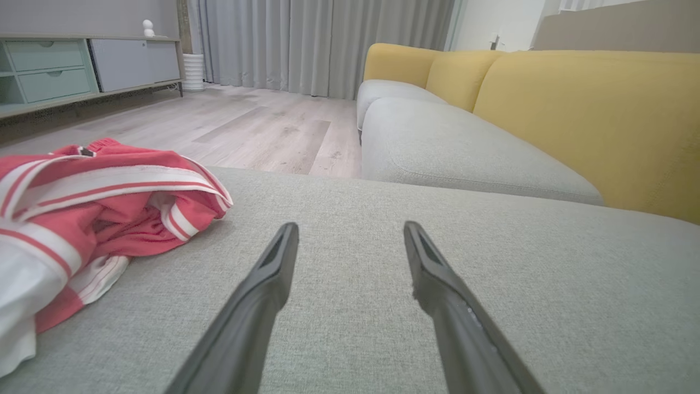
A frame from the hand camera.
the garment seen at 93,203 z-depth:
19.6 centimeters
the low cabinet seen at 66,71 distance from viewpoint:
142.3 centimeters
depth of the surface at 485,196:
41.9 centimeters
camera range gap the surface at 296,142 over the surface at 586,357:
155.1 centimeters
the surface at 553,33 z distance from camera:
137.7 centimeters
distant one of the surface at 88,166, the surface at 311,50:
the surface at 311,50
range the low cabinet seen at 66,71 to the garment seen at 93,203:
203.9 centimeters
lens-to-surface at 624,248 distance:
31.4 centimeters
